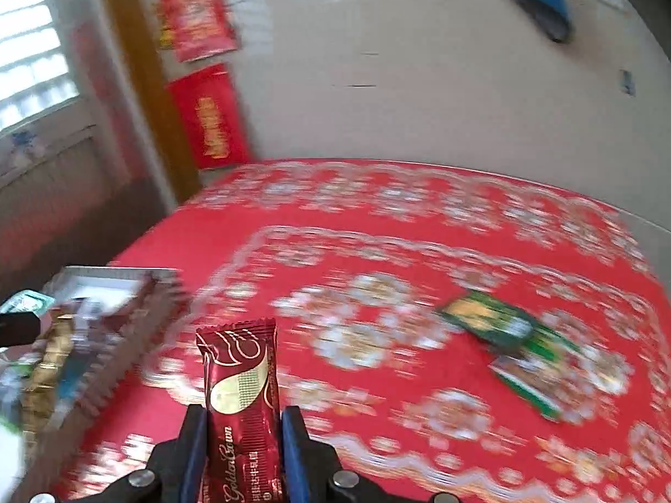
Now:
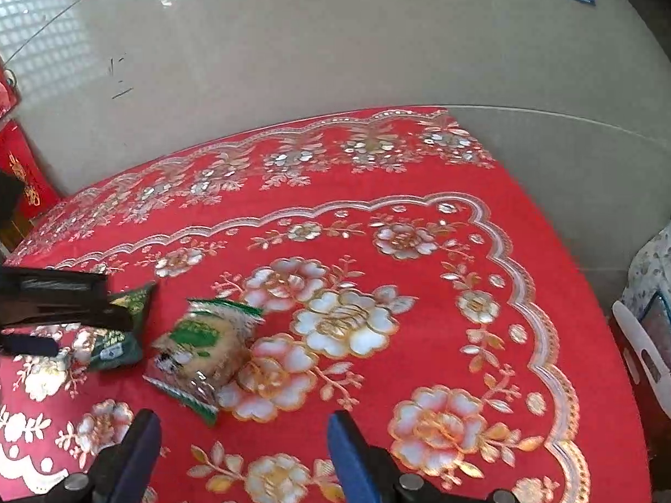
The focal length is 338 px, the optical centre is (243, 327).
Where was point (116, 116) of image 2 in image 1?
[346, 104]
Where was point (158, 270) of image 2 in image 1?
[456, 279]
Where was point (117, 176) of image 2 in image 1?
[331, 160]
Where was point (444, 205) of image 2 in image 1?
[637, 305]
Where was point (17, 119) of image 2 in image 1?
[229, 65]
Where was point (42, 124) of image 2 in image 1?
[257, 80]
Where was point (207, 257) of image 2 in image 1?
[498, 284]
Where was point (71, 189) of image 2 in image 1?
[268, 155]
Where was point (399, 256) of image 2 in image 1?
[619, 334]
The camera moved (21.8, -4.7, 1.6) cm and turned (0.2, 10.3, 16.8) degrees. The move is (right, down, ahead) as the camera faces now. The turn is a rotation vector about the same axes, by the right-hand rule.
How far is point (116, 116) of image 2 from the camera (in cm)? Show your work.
Same point in image 1: (346, 104)
Lens distortion: too large to triangulate
Estimated depth ≈ 53.1 cm
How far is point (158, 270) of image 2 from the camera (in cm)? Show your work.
Same point in image 1: (456, 279)
Lens distortion: too large to triangulate
Estimated depth ≈ 30.9 cm
